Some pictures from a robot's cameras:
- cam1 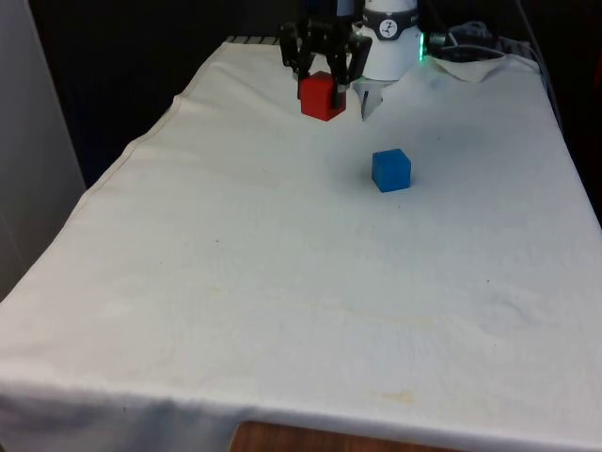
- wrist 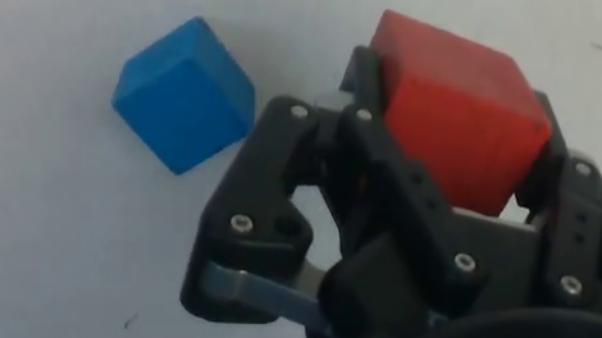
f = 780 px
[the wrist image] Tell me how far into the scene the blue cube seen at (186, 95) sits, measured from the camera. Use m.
0.373
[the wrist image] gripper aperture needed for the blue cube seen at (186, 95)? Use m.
0.064
